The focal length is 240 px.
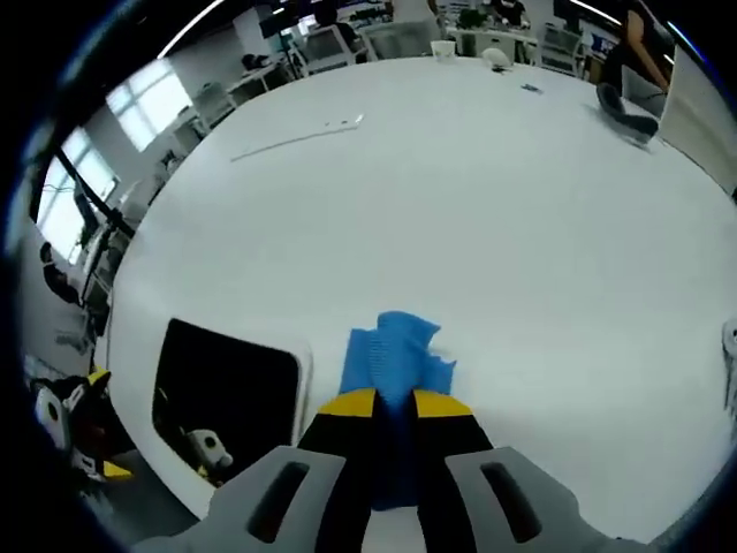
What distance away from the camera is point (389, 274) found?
0.197 m

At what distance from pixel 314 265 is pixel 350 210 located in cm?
7.0

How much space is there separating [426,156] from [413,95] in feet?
0.805

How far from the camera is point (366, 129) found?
32.4 centimetres

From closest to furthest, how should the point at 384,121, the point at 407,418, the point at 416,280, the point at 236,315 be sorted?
the point at 407,418 → the point at 416,280 → the point at 236,315 → the point at 384,121

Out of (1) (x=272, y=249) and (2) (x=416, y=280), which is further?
(1) (x=272, y=249)

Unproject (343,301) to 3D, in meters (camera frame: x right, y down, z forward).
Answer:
(-0.032, 0.016, 0.195)

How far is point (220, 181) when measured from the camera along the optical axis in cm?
36.8

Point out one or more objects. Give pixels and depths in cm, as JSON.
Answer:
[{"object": "white bench", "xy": [484, 207], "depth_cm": 21.1}, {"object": "blue cloth", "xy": [394, 356], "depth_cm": 10.9}]

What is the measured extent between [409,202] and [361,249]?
0.228ft

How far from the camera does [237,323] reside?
206mm

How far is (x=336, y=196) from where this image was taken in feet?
0.841

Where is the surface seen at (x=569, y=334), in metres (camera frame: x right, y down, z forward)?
(0.143, 0.041, 0.143)

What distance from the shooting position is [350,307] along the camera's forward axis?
19.1 centimetres

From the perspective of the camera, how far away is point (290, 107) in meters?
0.493

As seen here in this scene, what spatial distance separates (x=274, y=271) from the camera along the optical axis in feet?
0.738

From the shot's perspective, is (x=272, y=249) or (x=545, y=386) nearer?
(x=545, y=386)

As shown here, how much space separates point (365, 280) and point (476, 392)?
0.122 metres
